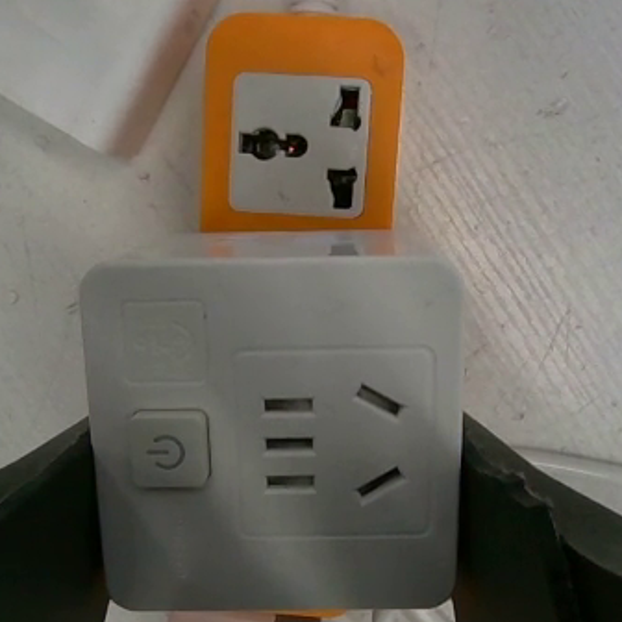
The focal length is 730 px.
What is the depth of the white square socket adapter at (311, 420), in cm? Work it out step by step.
True size ≈ 5.8 cm
Edge pixels: (91, 425), (462, 418)
Size in the image = √((462 - 91)² + (425 - 418)²) = 371 px
Depth = focal length · true size / size in the image = 730 · 5.8 / 371 = 11.4 cm
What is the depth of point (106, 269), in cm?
10.9
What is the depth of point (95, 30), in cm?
17.6
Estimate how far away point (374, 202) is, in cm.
18.0
